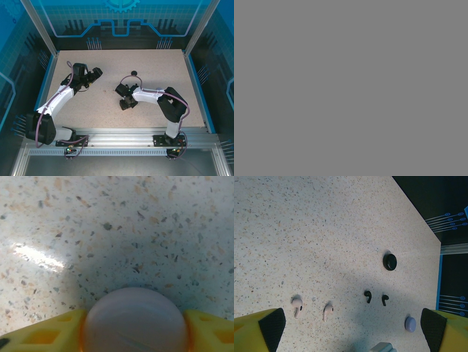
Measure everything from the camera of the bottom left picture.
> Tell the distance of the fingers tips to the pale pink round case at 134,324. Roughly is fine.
2 centimeters
